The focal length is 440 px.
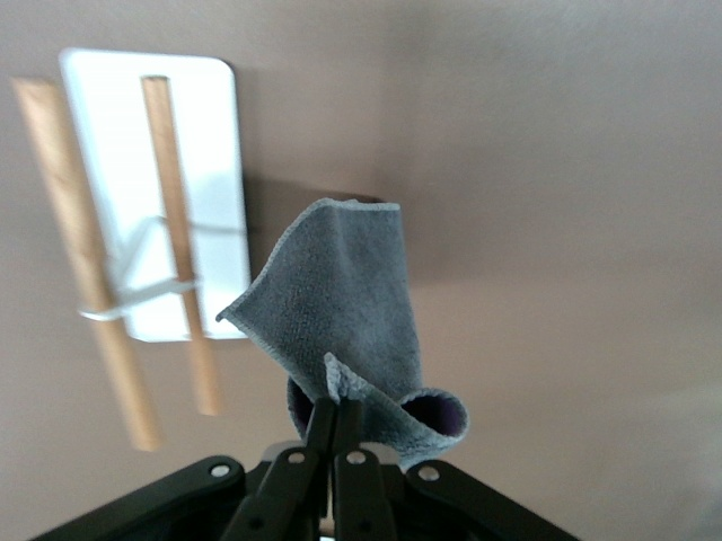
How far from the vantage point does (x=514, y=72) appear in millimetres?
333

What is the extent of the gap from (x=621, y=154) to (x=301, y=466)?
39.4cm

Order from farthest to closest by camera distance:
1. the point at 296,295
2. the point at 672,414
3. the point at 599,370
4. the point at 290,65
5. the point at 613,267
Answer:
1. the point at 672,414
2. the point at 599,370
3. the point at 613,267
4. the point at 290,65
5. the point at 296,295

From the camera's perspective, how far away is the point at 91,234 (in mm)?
219

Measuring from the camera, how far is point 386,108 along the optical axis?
0.332 meters

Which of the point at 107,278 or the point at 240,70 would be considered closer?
the point at 107,278

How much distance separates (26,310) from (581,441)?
665 millimetres

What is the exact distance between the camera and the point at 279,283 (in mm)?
197

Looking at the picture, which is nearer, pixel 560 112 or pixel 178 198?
pixel 178 198

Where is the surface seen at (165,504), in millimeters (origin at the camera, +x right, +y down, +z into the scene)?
(-45, 52, 98)

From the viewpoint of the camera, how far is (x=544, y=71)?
1.101 ft

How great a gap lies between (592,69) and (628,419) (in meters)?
0.474

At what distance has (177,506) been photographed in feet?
0.321

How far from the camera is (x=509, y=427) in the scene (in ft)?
1.838

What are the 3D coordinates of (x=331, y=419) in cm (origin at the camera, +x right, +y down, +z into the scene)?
(-1.1, 4.8, 14.6)

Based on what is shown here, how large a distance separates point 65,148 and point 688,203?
1.651ft

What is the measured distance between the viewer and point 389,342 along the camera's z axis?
0.732 feet
